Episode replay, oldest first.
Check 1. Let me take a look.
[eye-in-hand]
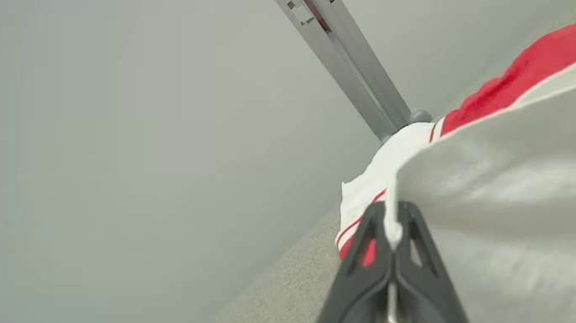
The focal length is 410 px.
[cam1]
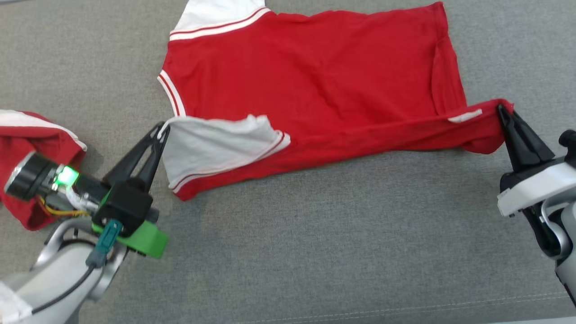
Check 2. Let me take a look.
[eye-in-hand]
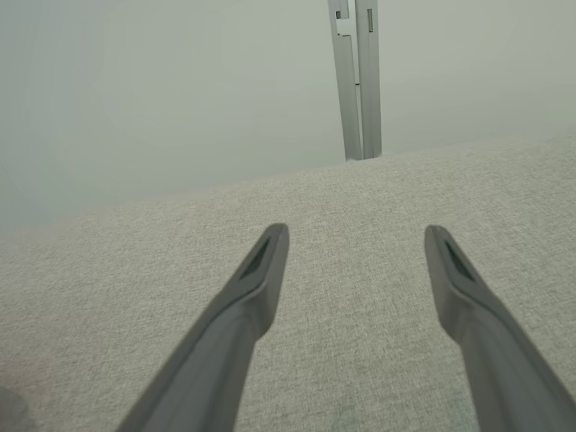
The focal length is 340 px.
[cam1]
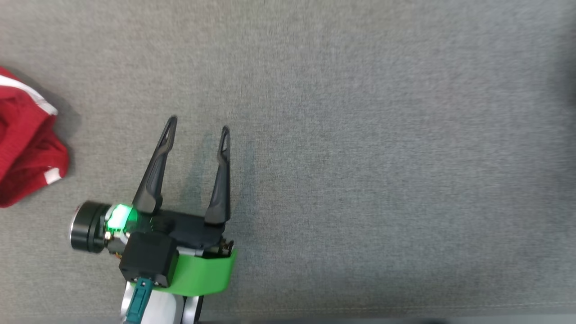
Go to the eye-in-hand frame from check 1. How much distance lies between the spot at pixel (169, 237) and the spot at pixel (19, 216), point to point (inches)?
7.7
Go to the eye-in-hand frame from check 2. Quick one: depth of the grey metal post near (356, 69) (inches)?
23.7
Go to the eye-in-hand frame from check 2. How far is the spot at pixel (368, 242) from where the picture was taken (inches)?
9.2
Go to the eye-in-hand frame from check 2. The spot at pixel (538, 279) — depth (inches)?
6.9
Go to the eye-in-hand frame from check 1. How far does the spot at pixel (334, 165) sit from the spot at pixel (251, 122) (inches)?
6.3
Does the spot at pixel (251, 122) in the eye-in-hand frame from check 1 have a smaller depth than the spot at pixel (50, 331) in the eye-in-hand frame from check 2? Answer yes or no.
No
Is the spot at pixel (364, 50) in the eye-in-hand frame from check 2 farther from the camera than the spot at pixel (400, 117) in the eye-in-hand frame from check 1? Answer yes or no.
No
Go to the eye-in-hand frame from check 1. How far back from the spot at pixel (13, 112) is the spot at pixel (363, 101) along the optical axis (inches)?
3.7
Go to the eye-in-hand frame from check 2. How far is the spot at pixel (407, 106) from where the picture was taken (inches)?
25.2
